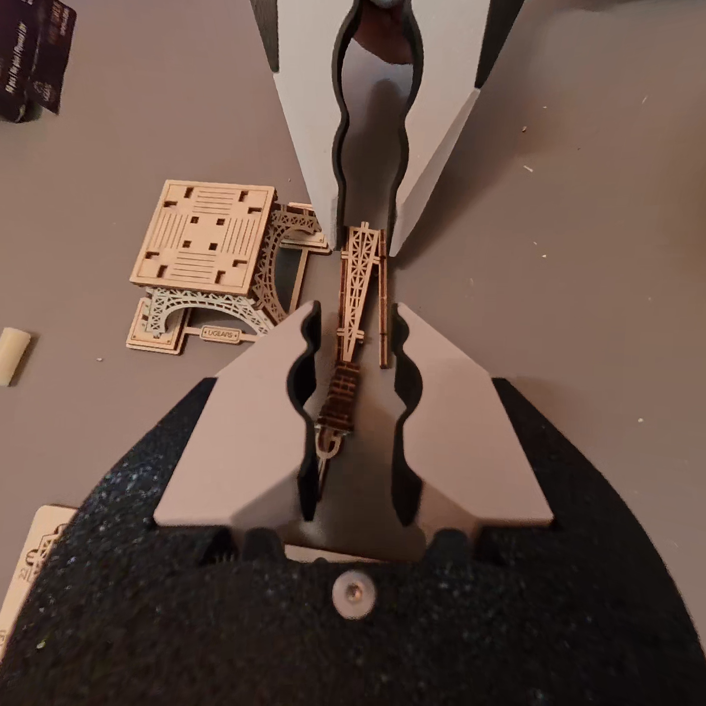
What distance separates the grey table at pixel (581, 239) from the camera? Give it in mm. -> I'd estimate 171 millimeters.
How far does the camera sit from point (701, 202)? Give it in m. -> 0.172 meters from the camera.
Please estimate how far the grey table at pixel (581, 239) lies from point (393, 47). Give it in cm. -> Roughly 12.4 centimeters.
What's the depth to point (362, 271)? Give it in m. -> Roughly 0.157 meters from the viewpoint.
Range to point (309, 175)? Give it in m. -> The depth is 0.139 meters.
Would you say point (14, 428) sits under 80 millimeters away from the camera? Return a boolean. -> False
